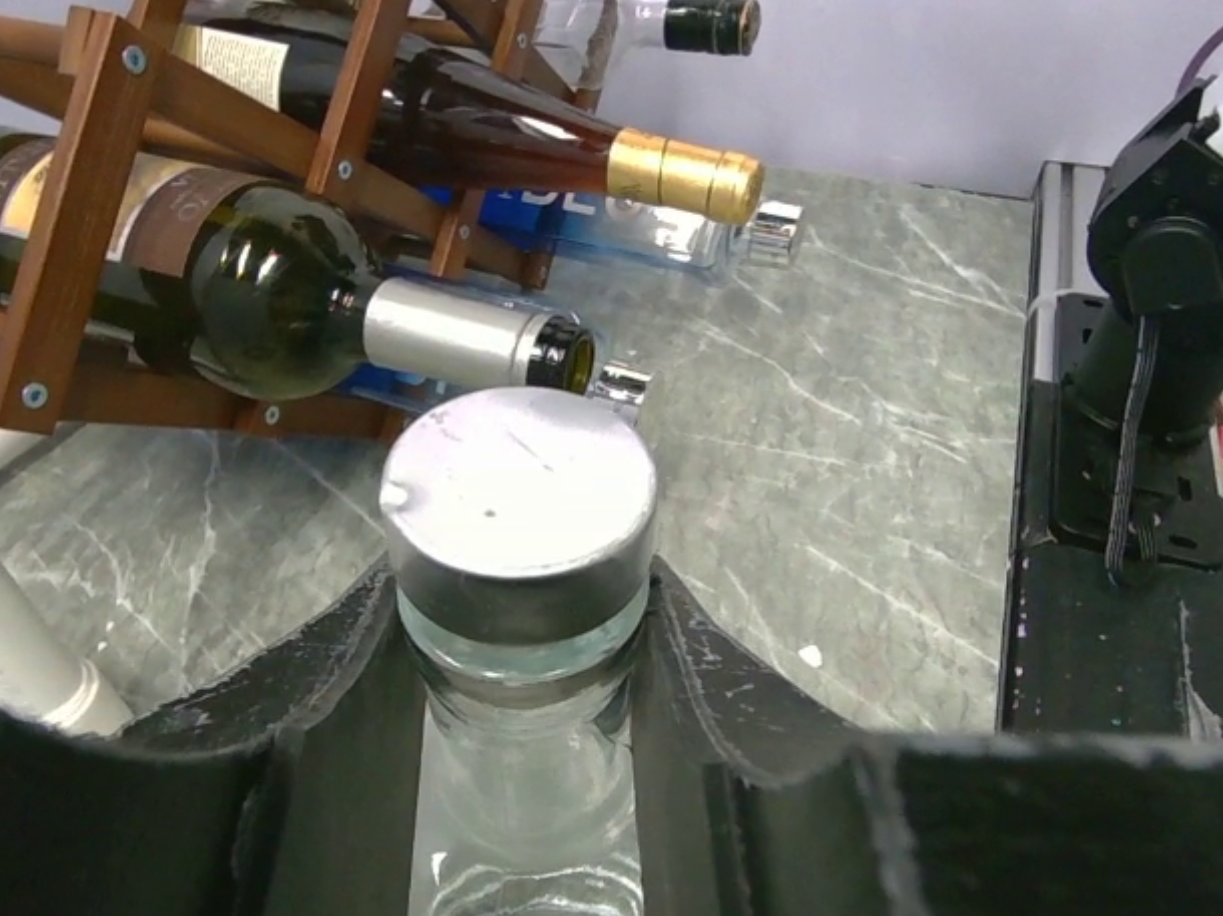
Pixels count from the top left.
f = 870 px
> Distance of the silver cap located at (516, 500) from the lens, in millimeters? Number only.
99
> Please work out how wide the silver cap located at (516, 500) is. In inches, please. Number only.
1.2
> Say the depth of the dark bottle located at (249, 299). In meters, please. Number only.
0.274
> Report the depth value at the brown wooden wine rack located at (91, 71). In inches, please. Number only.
9.7
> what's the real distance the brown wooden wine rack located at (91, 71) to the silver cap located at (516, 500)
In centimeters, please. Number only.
23.0
